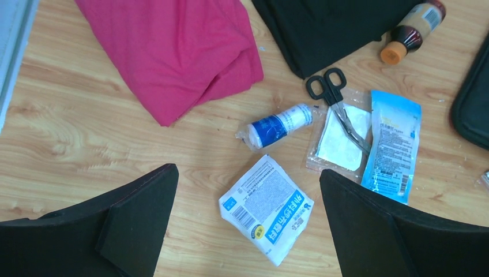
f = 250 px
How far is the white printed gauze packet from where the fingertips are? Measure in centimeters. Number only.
18.0
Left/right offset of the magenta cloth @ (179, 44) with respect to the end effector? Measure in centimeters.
9.2 left
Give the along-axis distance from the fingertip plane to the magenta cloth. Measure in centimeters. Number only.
21.1
